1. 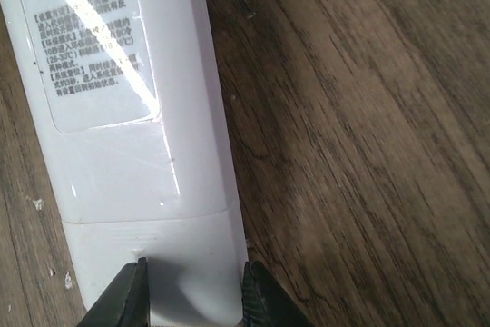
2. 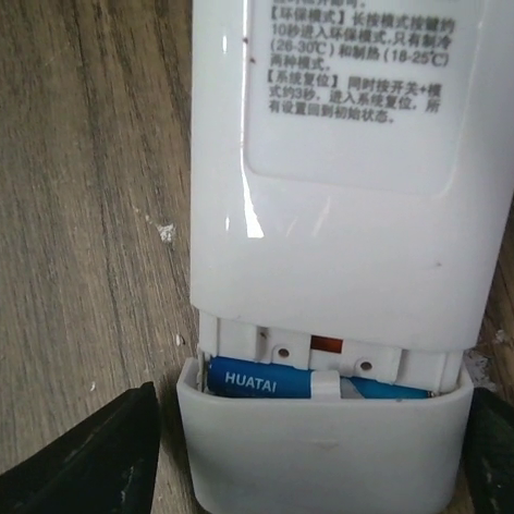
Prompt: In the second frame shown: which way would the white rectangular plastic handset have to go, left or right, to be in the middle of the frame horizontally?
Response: left

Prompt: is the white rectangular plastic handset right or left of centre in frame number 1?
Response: left

